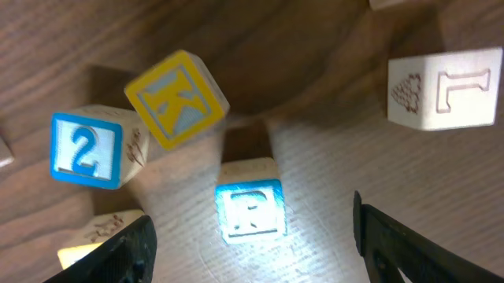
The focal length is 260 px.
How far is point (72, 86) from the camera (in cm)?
13.0
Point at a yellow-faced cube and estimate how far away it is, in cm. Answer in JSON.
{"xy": [105, 224], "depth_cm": 13.5}
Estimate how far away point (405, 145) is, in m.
0.139
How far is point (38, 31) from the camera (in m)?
0.124
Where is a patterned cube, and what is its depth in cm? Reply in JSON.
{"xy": [249, 193], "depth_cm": 11.1}
